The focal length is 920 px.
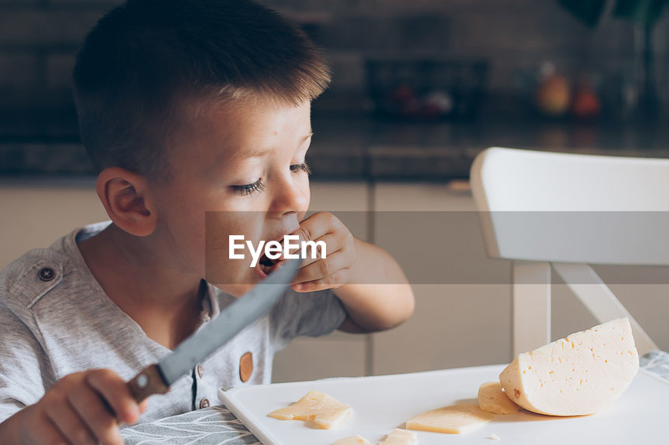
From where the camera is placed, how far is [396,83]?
5.91 ft

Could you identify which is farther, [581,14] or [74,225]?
[581,14]

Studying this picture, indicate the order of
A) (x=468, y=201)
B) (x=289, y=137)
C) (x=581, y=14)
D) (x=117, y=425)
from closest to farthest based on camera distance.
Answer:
(x=117, y=425) → (x=289, y=137) → (x=468, y=201) → (x=581, y=14)

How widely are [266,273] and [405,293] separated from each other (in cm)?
26

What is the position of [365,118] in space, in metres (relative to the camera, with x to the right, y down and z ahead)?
(0.06, -0.21, 1.84)

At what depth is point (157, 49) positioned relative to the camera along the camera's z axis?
0.78m

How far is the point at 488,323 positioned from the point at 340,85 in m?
0.71

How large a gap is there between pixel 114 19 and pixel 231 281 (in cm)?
25

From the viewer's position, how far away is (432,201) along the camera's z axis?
137 cm

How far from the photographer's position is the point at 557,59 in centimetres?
189

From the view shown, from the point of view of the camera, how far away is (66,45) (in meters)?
1.94

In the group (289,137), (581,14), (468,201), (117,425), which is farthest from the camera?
(581,14)

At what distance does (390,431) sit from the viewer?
23.0 inches

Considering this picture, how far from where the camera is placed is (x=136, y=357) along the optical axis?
87 centimetres

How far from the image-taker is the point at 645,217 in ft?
3.18

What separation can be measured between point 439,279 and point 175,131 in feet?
2.33

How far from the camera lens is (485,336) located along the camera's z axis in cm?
142

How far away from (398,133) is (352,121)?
0.74 ft

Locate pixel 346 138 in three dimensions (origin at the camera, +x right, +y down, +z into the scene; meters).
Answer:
(0.02, -0.13, 1.45)

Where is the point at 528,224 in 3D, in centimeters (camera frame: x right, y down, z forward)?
(20, 0, 94)

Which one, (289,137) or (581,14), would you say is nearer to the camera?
(289,137)

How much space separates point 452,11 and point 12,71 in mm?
928

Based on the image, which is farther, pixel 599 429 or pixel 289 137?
pixel 289 137
